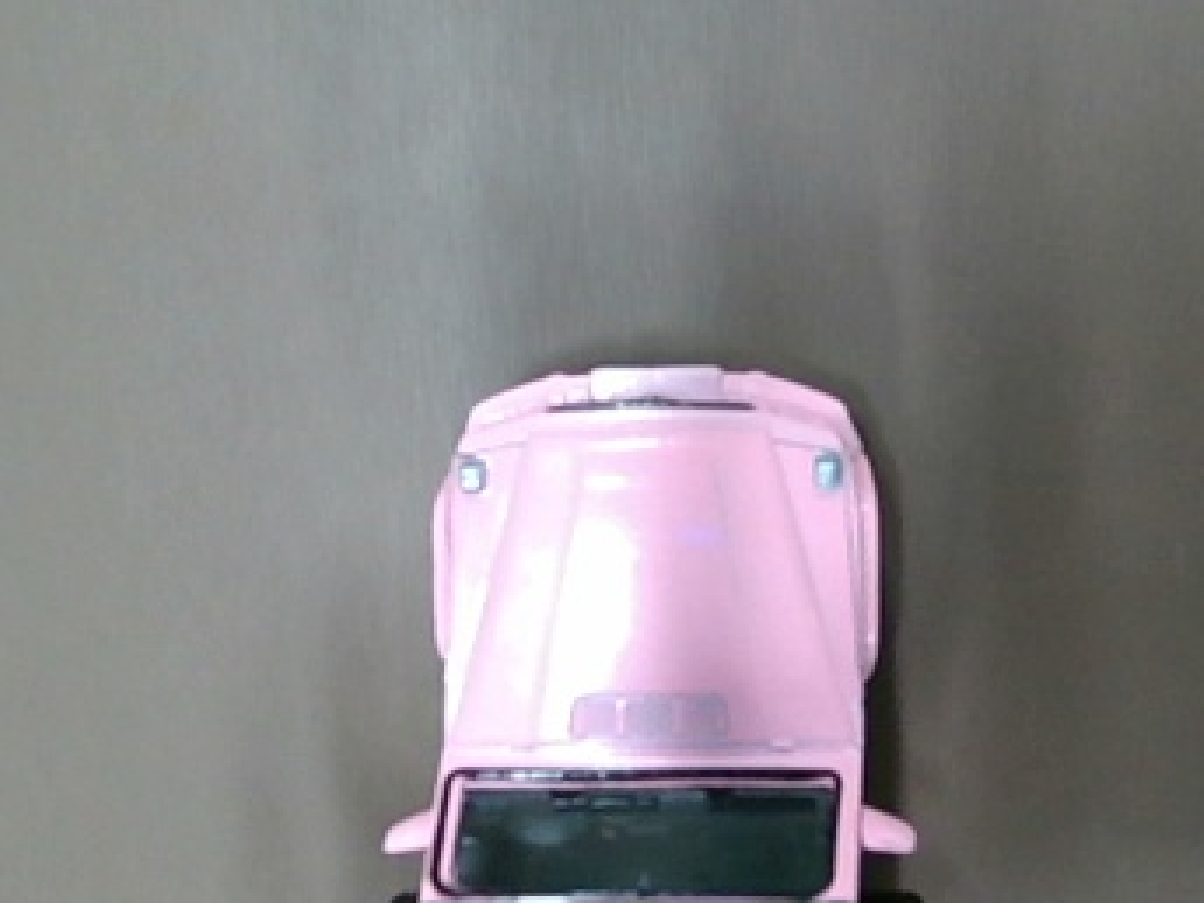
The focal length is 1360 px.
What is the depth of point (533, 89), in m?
0.157
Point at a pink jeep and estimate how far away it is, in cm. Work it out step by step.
Pixel: (652, 537)
Endpoints: (649, 369), (649, 901)
Apparent size = 901 − 369 = 532 px
Real size ≈ 5.4 cm
Depth = focal length × real size / apparent size = 1360 × 5.4 / 532 = 13.8 cm
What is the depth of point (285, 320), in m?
0.161
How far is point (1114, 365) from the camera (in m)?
0.158
